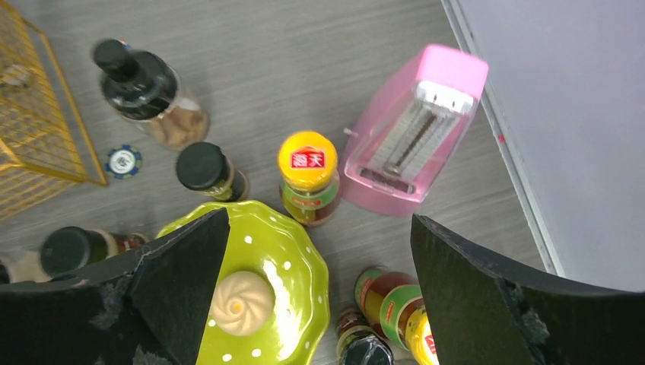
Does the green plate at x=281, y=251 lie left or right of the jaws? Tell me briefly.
From what I can see, left.
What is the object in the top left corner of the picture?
It is a yellow wire basket or rack.
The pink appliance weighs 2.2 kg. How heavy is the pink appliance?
The pink appliance weighs 2.2 kg.
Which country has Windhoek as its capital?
Namibia
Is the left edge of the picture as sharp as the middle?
No, it's blurrier.
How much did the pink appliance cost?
Can't tell from the photo.
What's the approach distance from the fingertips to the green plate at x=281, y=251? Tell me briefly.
Roughly 8.4 centimeters ahead of the tips.
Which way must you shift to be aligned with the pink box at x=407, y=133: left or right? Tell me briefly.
It's right for the pink box at x=407, y=133.
